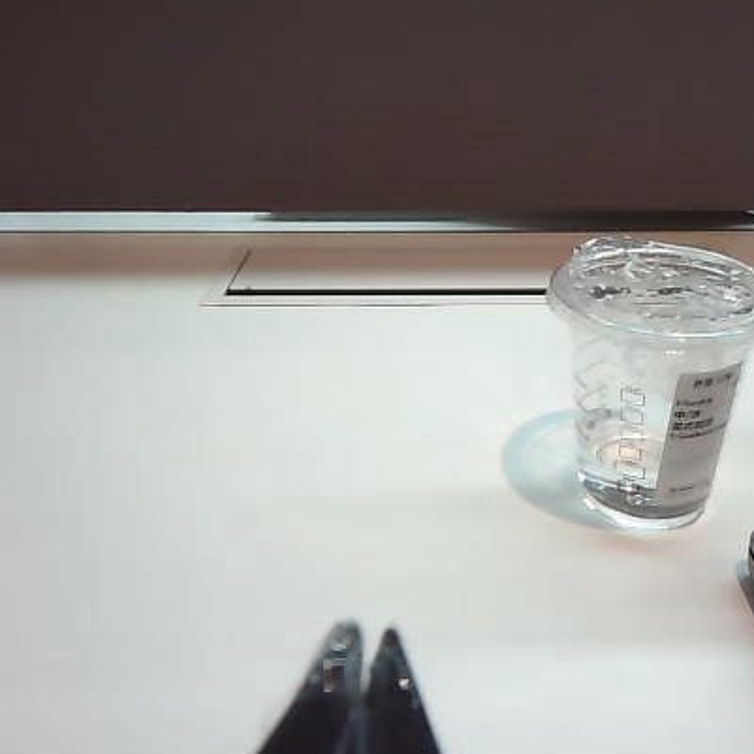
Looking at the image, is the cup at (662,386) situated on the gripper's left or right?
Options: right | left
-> right
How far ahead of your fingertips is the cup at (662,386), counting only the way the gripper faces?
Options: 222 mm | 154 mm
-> 222 mm
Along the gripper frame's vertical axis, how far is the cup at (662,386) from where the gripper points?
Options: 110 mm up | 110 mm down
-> 110 mm down
